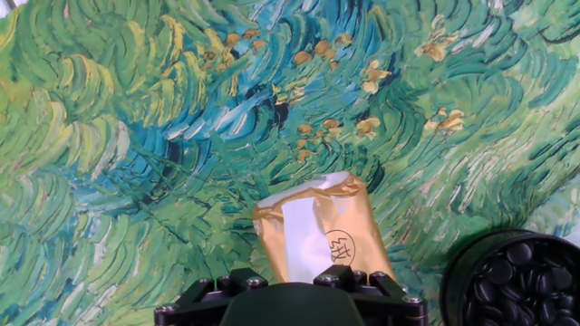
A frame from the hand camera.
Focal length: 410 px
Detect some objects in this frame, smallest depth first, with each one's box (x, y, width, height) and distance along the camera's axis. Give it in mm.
orange paper package: [254, 172, 142, 111]; 302 mm
black glossy bean: [499, 299, 21, 25]; 334 mm
black glossy bean: [499, 283, 25, 19]; 336 mm
black glossy bean: [474, 279, 23, 24]; 336 mm
black glossy bean: [540, 299, 16, 23]; 337 mm
black glossy bean: [487, 258, 26, 26]; 338 mm
black glossy bean: [536, 271, 19, 24]; 339 mm
black glossy bean: [526, 267, 14, 25]; 339 mm
black round container: [440, 230, 140, 96]; 340 mm
black glossy bean: [552, 268, 22, 22]; 340 mm
black glossy bean: [542, 254, 24, 14]; 341 mm
black glossy bean: [507, 243, 26, 23]; 341 mm

